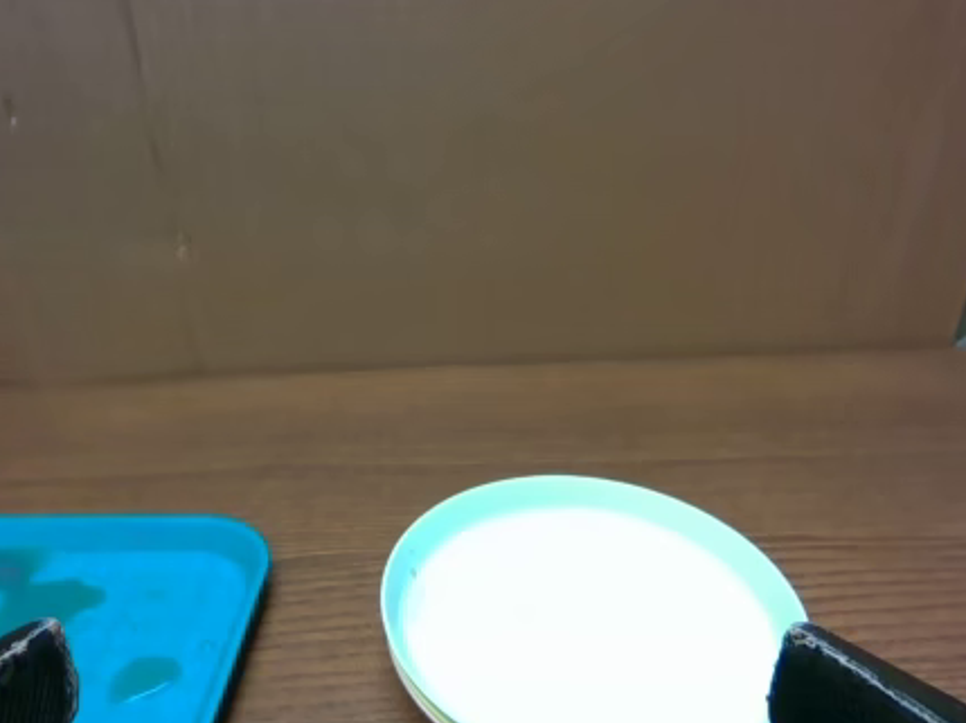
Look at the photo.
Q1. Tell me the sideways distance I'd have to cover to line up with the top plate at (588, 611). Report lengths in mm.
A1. 79 mm right.

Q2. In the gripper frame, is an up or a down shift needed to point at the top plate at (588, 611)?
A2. Down.

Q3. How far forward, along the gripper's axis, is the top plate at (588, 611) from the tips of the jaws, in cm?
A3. 19.9 cm.

